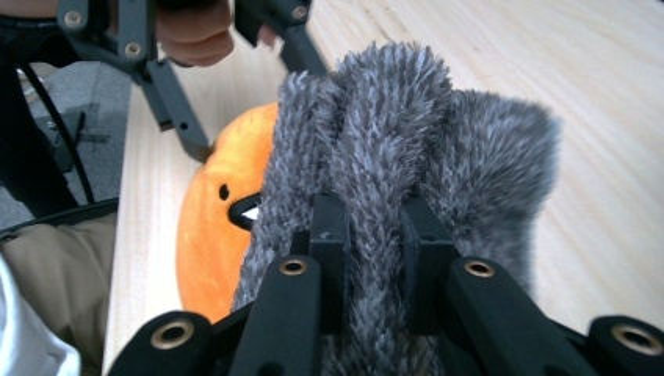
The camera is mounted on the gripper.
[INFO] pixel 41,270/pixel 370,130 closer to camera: Pixel 370,130.
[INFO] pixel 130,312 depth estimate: 19.8 centimetres.
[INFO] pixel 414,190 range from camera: 9.1 centimetres.
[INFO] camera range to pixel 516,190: 9.3 centimetres.
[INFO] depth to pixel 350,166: 8.7 centimetres.
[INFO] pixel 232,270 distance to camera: 13.9 centimetres.
